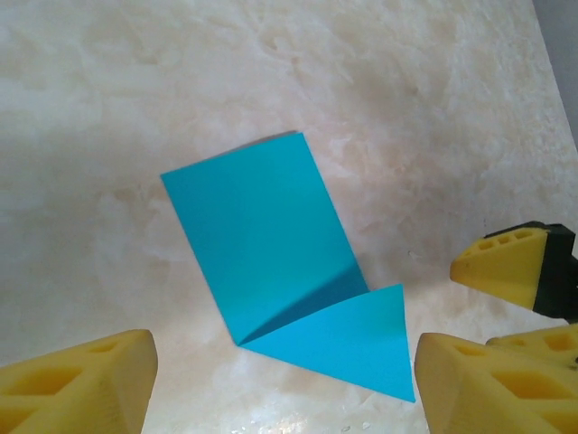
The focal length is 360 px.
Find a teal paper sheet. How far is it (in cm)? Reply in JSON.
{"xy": [254, 207], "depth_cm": 20.6}
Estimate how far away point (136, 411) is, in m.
0.084
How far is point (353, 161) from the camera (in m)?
0.259
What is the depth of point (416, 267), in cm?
27.3
